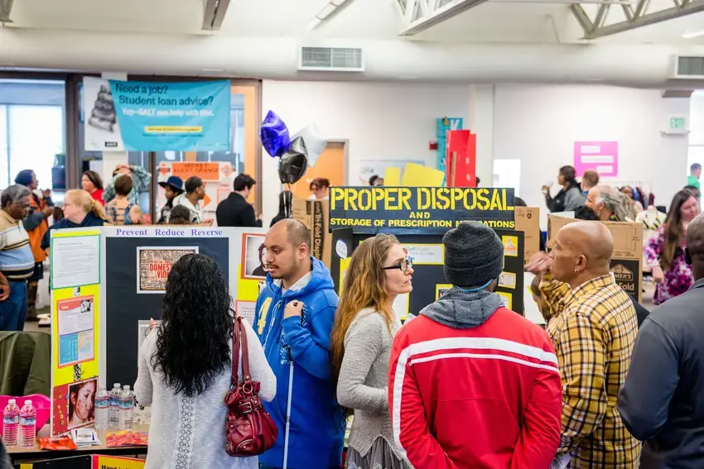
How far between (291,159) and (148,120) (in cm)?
520

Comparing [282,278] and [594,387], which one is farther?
[282,278]

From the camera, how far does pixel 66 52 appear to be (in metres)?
7.95

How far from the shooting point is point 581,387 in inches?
92.4

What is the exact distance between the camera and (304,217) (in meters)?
4.53

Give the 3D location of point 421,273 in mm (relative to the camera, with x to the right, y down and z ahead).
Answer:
(330, 186, 3729)

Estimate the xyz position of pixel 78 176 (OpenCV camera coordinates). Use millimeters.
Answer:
(-3591, -761, 10258)

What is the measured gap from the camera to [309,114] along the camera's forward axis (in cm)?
1129

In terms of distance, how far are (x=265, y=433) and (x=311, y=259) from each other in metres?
0.74

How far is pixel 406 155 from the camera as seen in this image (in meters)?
11.7

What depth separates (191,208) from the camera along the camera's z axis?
7.52m

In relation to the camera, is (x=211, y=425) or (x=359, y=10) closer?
(x=211, y=425)

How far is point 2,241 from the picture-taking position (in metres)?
5.82

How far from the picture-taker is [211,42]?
8203mm

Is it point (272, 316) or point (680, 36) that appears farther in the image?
point (680, 36)

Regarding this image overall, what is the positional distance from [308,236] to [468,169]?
8.32 ft

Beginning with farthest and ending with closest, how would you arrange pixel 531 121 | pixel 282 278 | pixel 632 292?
1. pixel 531 121
2. pixel 632 292
3. pixel 282 278

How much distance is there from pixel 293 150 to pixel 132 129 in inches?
202

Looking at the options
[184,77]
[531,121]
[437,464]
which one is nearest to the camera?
[437,464]

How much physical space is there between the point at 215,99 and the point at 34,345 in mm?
5771

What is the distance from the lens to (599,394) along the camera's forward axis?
2.36 m

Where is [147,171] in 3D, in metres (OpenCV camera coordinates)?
(-2.65, -0.81, 10.11)

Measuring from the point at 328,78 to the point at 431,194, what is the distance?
5.02m
